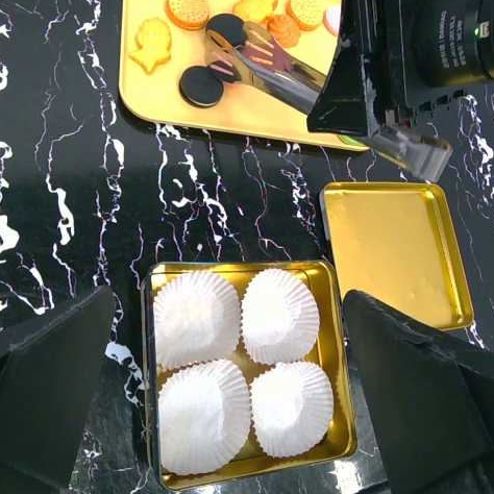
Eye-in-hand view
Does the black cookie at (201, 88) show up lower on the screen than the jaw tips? no
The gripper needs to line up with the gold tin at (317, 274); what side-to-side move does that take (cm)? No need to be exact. right: 8
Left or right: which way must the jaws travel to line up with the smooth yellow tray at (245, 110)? right
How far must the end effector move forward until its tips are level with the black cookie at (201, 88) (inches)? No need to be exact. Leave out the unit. 13
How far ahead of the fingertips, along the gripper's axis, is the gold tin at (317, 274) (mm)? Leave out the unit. 151
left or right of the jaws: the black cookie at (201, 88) left
